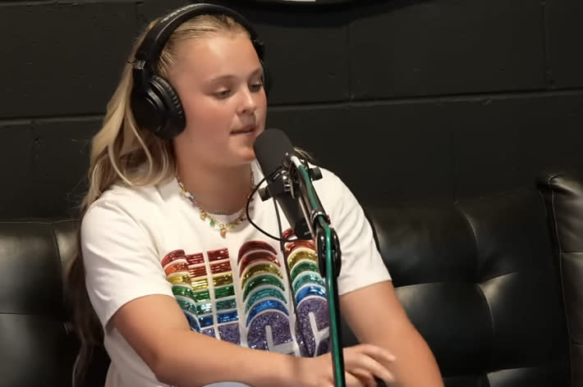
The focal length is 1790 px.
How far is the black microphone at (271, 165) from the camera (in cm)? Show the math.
Edge pixels: (281, 129), (296, 235)
Real size parallel to the image plane ≈ 14.9 cm
Apparent size = sqrt((296 - 281)^2 + (235 - 129)^2) = 107 px
Distance from the camera = focal length * real size / apparent size = 1790 * 14.9 / 107 = 249.3 cm
